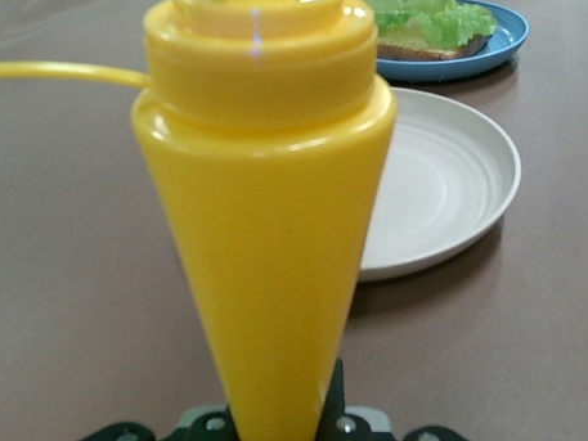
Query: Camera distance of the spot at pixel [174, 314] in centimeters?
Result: About 25.0 cm.
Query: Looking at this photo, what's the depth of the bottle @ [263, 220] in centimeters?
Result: The depth is 7.8 cm.
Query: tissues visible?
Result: Nope.
